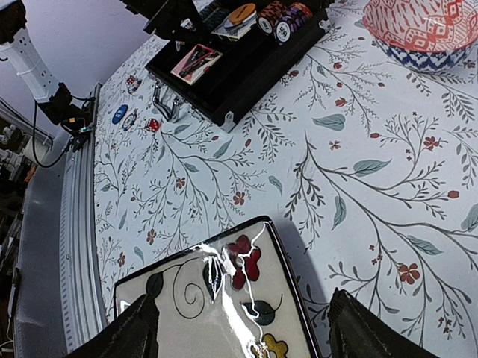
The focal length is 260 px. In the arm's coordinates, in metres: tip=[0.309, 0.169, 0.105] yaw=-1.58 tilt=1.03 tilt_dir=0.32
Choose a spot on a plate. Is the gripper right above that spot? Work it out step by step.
Plate: at (228, 300)
Going straight down, the gripper lands at: (301, 304)
Gap right in the image ~ -0.064 m
Gap up in the image ~ 0.006 m
Image right, in the arm's axes = (cos(yaw), sin(yaw)) = (cos(-1.58), sin(-1.58)) = (-0.009, -1.000)
Image up, in the arm's axes = (-sin(yaw), cos(yaw)) = (1.000, -0.009)
Move = gap right * image right + gap up * image up = -0.064 * (-0.009, -1.000) + 0.006 * (1.000, -0.009) = (0.007, 0.064) m
Target = tip + move = (0.309, 0.169) + (0.007, 0.064) = (0.316, 0.233) m
Length of the move = sqrt(0.007**2 + 0.064**2) = 0.064 m
Lined up (within 0.02 m)? 0.064 >= 0.02, so no
